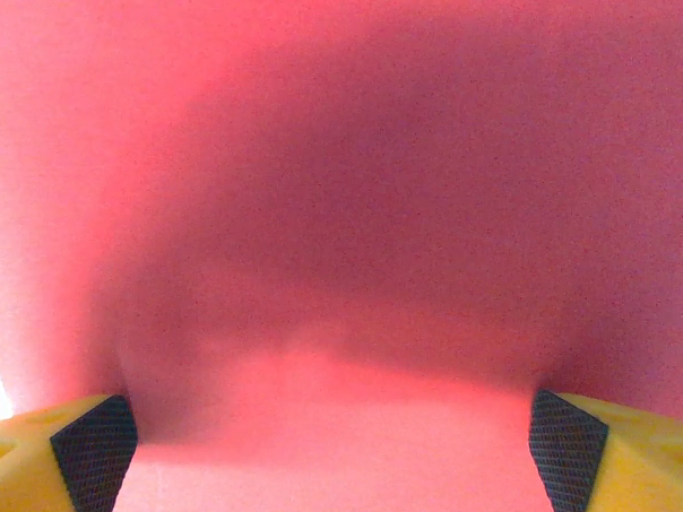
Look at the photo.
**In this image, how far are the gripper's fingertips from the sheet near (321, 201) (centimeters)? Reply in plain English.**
Distance from the claw tips to the sheet near (321, 201) is estimated at 4.5 centimeters.

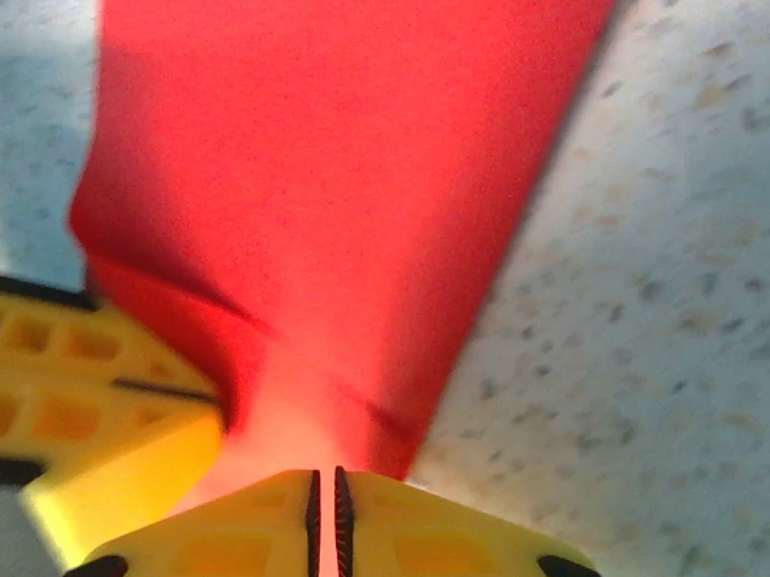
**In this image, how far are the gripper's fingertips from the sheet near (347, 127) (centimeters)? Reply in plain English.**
Distance from the claw tips to the sheet near (347, 127) is estimated at 6.1 centimeters.

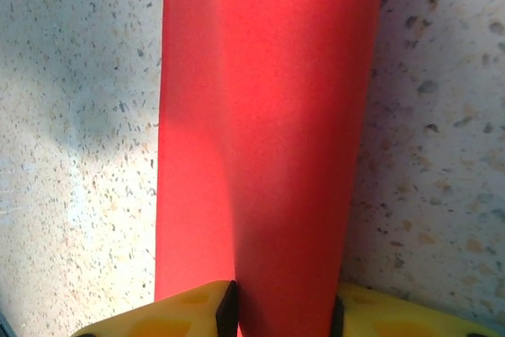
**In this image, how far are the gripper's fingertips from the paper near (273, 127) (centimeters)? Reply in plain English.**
Distance from the claw tips to the paper near (273, 127) is estimated at 4.8 centimeters.

